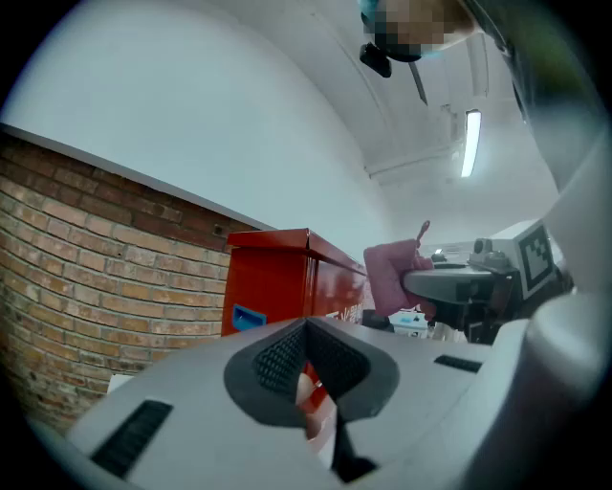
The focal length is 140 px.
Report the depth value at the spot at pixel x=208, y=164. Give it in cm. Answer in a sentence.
It's roughly 41.4 centimeters from the lens.
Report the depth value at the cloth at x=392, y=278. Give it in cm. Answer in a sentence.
It's roughly 14.6 centimeters from the lens.
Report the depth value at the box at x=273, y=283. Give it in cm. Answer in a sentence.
It's roughly 17.9 centimeters from the lens.
